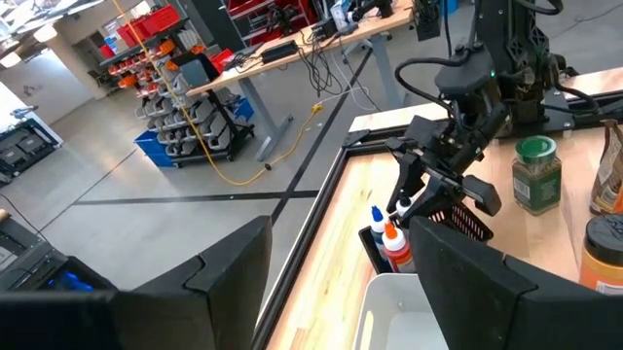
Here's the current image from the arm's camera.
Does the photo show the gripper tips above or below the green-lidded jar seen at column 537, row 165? Below.
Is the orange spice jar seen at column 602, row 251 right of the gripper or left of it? right
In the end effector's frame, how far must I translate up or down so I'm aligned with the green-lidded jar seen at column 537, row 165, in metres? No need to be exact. down 0.07
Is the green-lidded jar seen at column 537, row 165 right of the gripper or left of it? right
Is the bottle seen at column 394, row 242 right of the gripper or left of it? right
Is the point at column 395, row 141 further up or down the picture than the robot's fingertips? Up.
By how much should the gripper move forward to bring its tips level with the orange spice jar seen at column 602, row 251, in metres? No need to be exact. 0.15
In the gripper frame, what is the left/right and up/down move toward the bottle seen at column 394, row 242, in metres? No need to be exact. right 0.09, then down 0.16
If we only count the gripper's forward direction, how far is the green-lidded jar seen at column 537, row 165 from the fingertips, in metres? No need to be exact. 0.29
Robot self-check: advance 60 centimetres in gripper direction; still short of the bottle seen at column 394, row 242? No.
